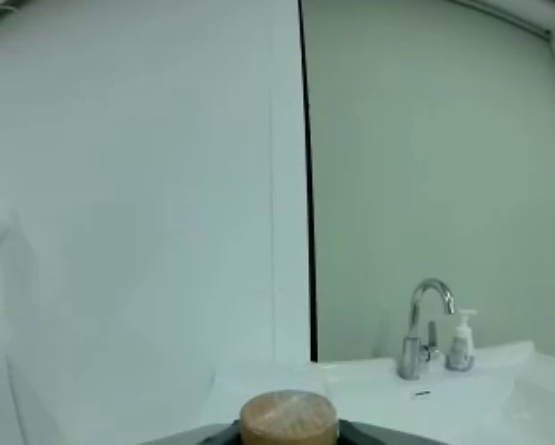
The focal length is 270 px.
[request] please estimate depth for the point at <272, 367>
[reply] The camera is 623mm from the point at <272, 367>.
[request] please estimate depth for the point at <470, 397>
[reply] The camera is 495mm from the point at <470, 397>.
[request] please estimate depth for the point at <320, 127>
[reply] The camera is 945mm from the point at <320, 127>.
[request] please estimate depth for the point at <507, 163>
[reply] The camera is 941mm from the point at <507, 163>.
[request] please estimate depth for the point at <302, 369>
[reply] The camera is 618mm from the point at <302, 369>.
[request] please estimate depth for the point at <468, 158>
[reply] The camera is 937mm from the point at <468, 158>.
